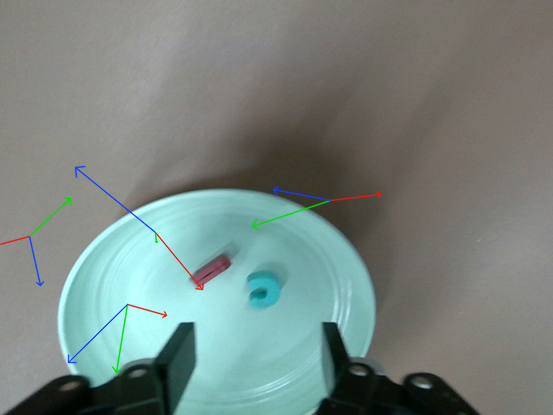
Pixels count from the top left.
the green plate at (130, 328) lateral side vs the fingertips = left
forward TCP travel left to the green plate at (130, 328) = 5.8cm
